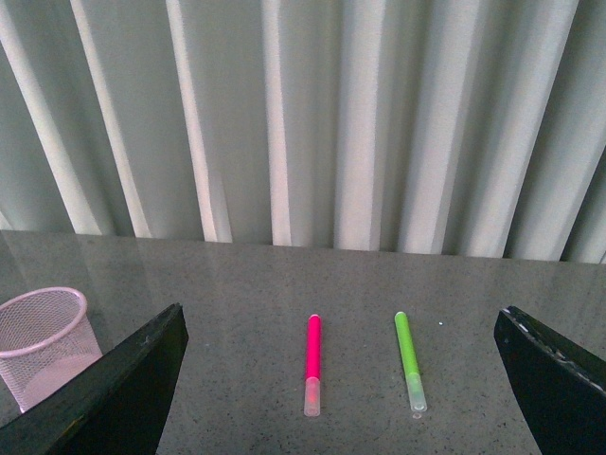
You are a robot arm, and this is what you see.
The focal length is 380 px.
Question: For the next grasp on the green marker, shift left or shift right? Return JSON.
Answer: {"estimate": "right"}

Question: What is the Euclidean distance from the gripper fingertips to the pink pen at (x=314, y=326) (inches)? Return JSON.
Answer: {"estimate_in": 14.8}

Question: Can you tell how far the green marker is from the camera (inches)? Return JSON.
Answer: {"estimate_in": 17.6}

